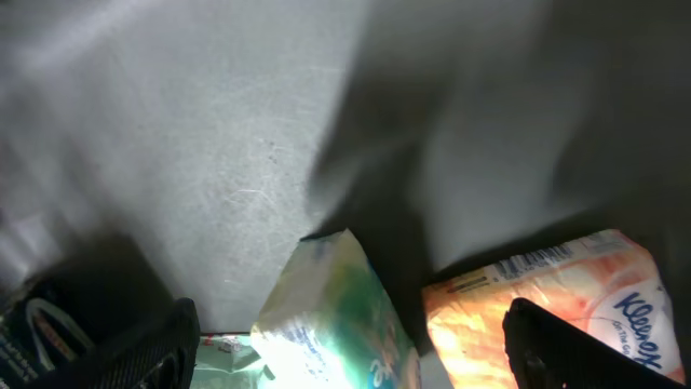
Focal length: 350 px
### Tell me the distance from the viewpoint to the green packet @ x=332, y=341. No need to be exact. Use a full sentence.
The camera's distance to the green packet @ x=332, y=341 comes out to 0.10 m.

